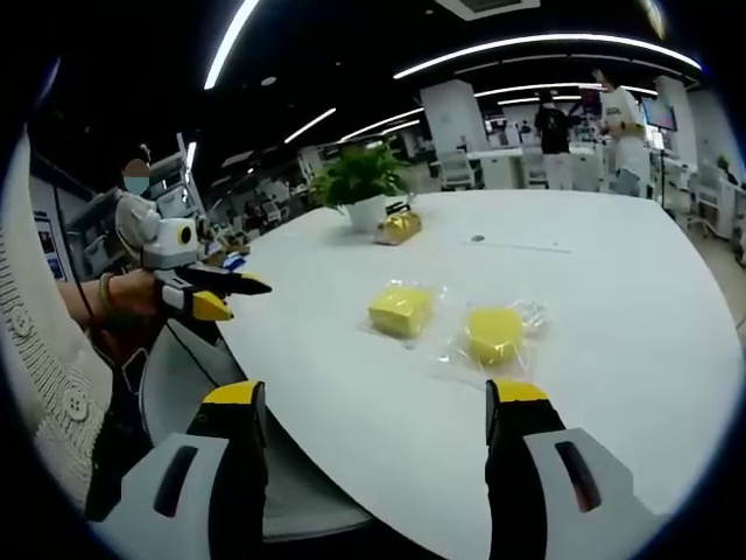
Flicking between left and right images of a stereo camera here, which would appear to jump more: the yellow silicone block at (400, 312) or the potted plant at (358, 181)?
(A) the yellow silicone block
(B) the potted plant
A

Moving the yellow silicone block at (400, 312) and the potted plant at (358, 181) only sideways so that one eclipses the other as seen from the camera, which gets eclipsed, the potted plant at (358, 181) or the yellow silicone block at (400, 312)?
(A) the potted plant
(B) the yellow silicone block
A

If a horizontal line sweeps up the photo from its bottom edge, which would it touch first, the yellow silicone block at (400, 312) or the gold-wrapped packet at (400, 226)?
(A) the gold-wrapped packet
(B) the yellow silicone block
B

